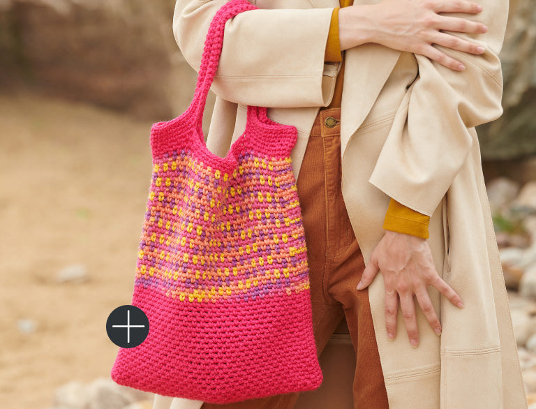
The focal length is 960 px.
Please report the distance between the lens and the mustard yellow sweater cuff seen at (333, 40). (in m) 1.313
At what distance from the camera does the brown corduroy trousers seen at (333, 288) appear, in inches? 54.0
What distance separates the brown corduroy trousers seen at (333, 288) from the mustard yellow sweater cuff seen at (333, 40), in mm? 350
